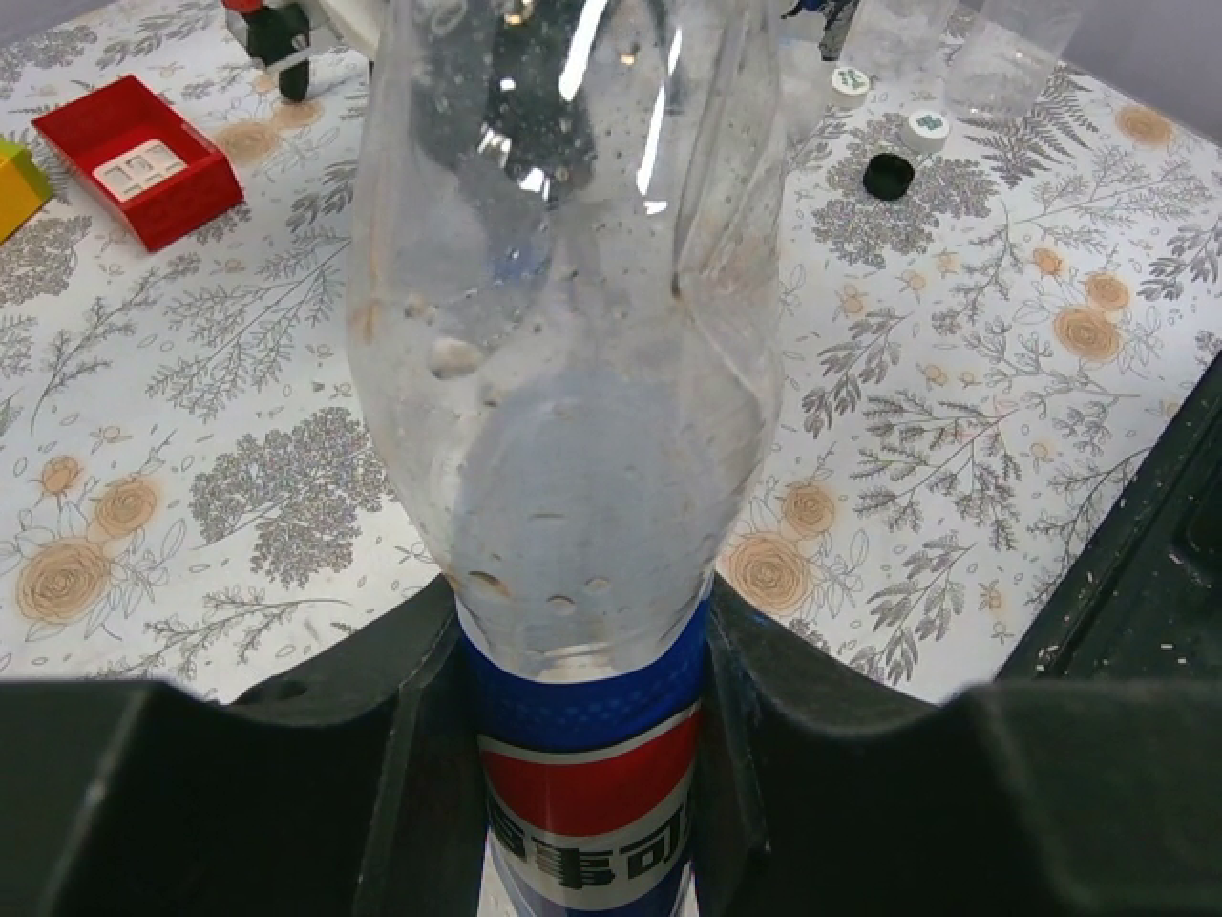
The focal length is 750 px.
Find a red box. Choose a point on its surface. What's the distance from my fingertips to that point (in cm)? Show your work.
Where the fingertips would meet: pixel (589, 556), depth ≈ 14.9 cm
Red box: pixel (121, 115), depth ≈ 45.2 cm
Ahead = object depth - fingertip depth = 45.2 - 14.9 = 30.3 cm
Right of the fingertips ≈ -28.9 cm
Down from the fingertips ≈ -23.2 cm
Straight-line distance = √(ahead² + right² + down²) = √(30.3² + (-28.9)² + (-23.2)²) = 47.9 cm
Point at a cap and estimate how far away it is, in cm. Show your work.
Pixel: (888, 176)
Opposite edges: (877, 197), (898, 155)
Apparent size = √((898 - 877)² + (197 - 155)²) = 47 px
Physical size ≈ 3.1 cm
Distance = focal length × physical size / apparent size = 750 × 3.1 / 47 = 49.5 cm
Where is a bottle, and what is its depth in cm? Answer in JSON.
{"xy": [566, 367], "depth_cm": 6.5}
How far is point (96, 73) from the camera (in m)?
0.489
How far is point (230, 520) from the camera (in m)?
0.355
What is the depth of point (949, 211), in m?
0.483
